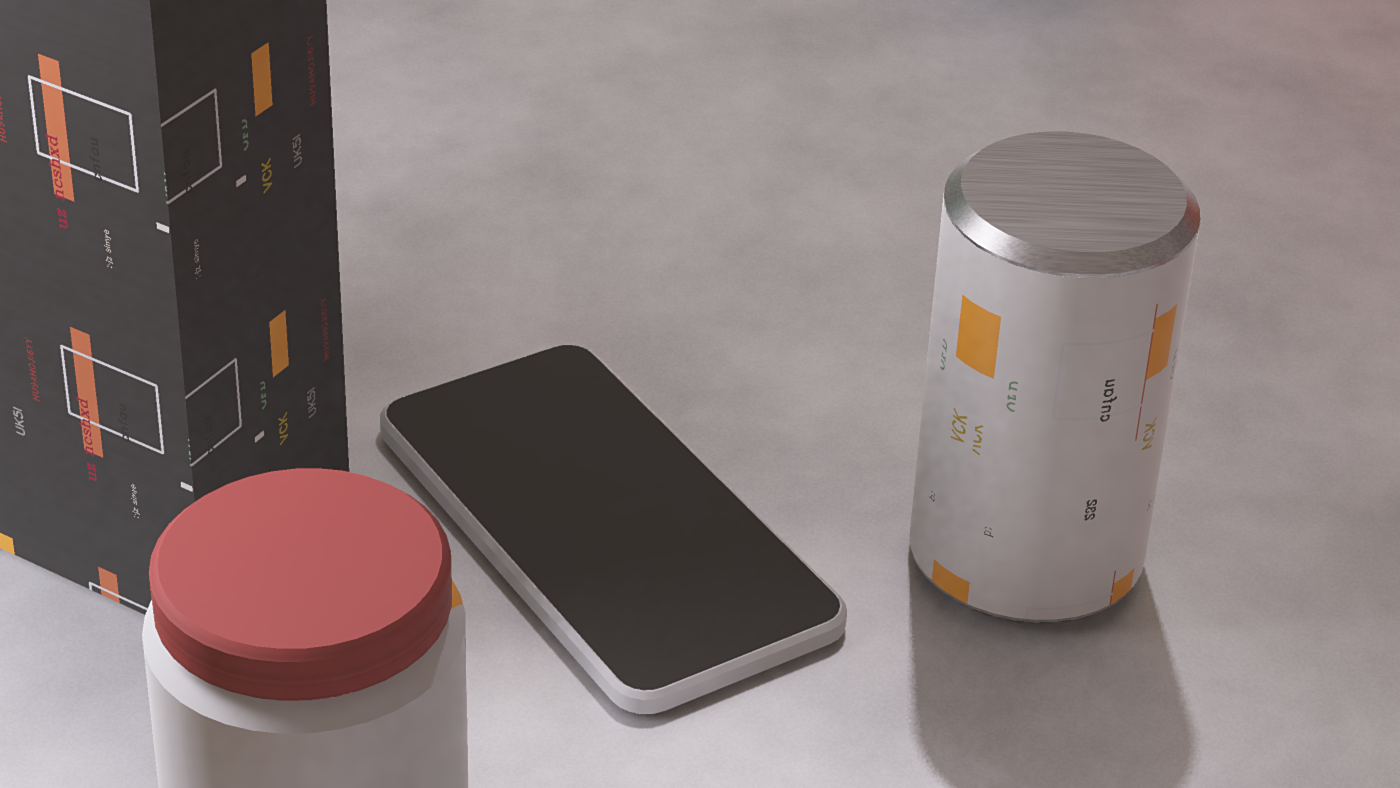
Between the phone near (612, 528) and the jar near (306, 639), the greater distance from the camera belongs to the phone.
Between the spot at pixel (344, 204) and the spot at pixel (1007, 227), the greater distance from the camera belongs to the spot at pixel (344, 204).
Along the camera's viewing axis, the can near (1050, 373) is 0.728 meters out.
